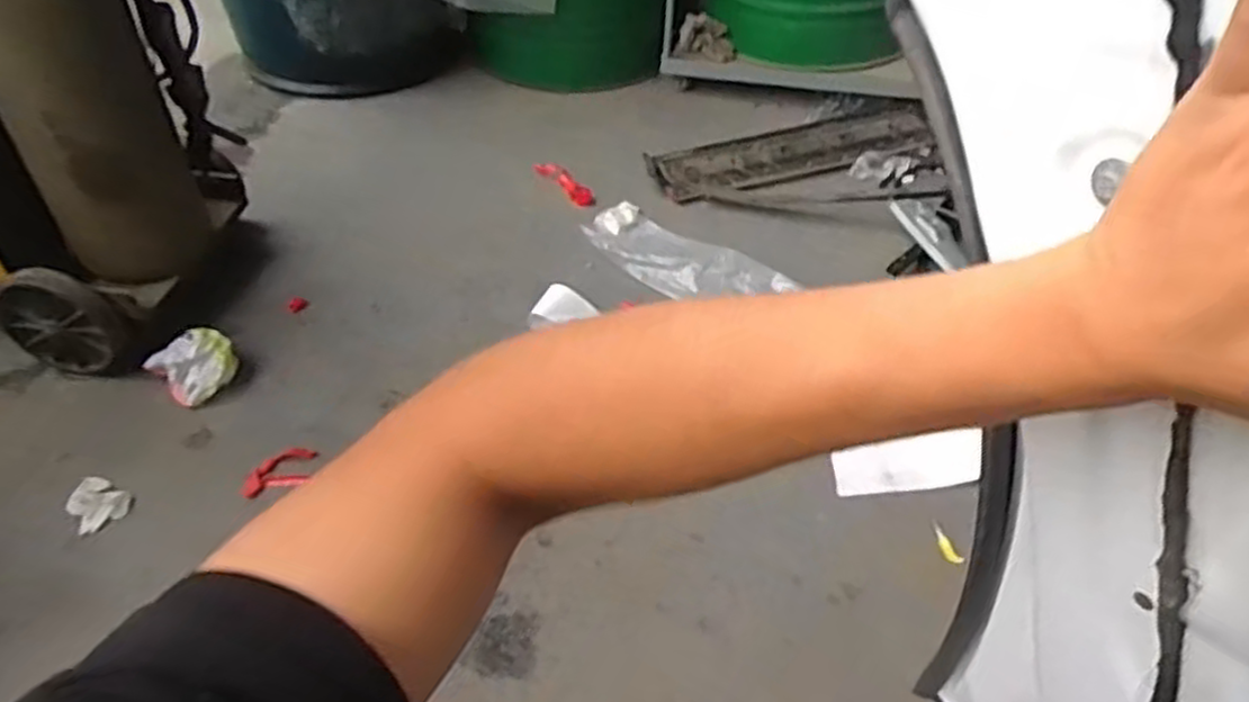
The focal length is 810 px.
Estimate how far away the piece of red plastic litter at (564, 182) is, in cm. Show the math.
Opposite edges: (541, 163), (592, 206)
Actual size ≈ 14.4 cm
Size in the image = √((592 - 541)² + (206 - 163)²) = 67 px
Distance = focal length · actual size / size in the image = 810 · 14.4 / 67 = 174.1 cm
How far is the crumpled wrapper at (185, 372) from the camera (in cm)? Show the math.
Opposite edges: (169, 391), (230, 339)
Actual size ≈ 13.1 cm
Size in the image = √((230 - 169)² + (391 - 339)²) = 80 px
Distance = focal length · actual size / size in the image = 810 · 13.1 / 80 = 132.6 cm
